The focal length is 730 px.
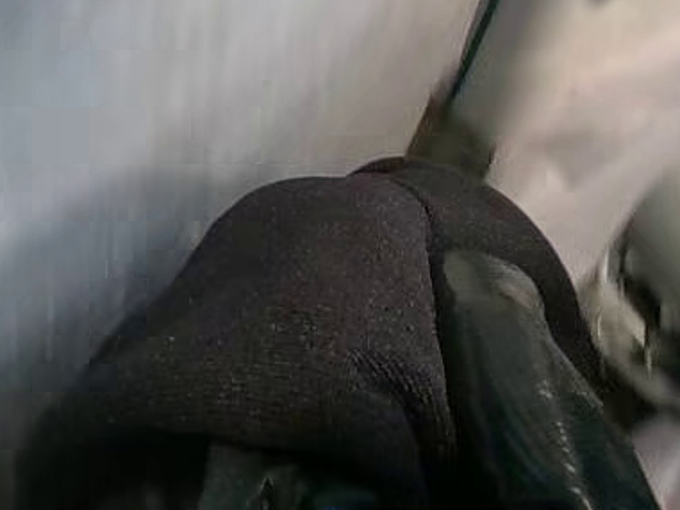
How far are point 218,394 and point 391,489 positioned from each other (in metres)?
0.02

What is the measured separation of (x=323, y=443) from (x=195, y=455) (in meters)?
0.01

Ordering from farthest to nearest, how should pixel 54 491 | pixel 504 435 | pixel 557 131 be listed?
pixel 557 131, pixel 54 491, pixel 504 435

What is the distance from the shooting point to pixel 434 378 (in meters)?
0.07

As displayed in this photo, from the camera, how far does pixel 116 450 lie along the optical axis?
0.08 m

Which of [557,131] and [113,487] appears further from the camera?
[557,131]

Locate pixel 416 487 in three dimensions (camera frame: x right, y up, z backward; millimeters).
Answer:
(7, -20, -65)

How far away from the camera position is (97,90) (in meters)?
0.15

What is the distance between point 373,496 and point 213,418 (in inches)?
0.64

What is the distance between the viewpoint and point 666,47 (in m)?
0.43

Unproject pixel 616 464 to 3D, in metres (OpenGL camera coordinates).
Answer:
(0.023, -0.017, -0.062)

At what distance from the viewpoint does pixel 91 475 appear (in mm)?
82

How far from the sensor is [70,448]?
8.3 cm

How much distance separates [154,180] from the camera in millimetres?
192

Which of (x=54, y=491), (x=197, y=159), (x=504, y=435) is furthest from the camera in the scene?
(x=197, y=159)

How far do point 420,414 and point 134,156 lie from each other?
5.21 inches

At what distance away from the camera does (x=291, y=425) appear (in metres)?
0.06

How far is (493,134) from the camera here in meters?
0.52

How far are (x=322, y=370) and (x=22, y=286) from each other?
121 millimetres

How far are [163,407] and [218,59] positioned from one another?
0.14 meters

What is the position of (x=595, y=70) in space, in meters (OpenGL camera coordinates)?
(0.163, 0.118, -0.459)

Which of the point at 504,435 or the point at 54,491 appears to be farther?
the point at 54,491

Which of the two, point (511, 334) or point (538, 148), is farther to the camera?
point (538, 148)
